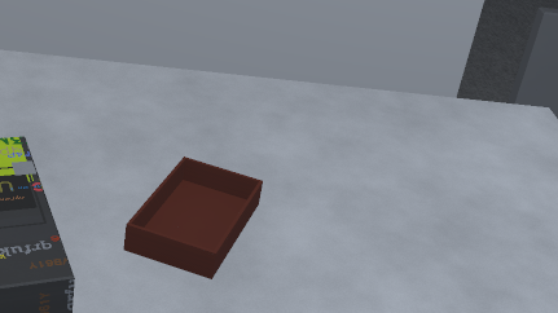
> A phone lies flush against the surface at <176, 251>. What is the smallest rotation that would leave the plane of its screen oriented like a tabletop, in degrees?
90
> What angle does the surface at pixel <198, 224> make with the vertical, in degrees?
90
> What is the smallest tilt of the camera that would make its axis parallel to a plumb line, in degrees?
60
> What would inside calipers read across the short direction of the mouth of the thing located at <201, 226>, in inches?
2
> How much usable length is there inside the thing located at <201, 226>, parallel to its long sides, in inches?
3
